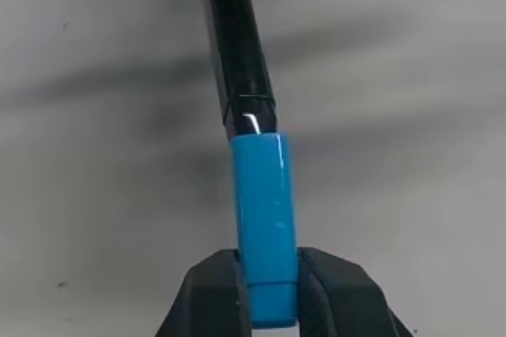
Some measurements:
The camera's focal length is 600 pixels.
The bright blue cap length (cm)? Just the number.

3.4

